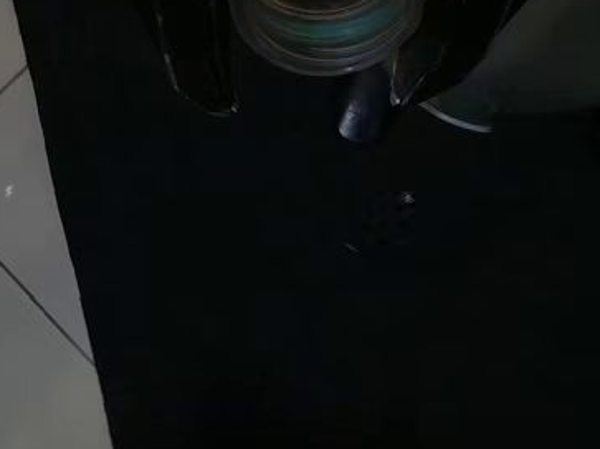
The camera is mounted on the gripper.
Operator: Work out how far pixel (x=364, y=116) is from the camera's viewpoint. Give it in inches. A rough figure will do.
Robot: Around 26 inches.
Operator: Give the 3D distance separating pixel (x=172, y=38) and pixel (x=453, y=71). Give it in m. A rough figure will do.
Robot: Close to 0.04 metres.
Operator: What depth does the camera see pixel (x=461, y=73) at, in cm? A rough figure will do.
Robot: I'd estimate 9 centimetres.
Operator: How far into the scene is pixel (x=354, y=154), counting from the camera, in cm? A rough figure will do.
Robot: About 67 centimetres from the camera.
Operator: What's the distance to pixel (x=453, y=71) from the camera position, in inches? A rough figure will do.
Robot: Looks like 4 inches.
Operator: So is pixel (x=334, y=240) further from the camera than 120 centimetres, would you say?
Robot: No.
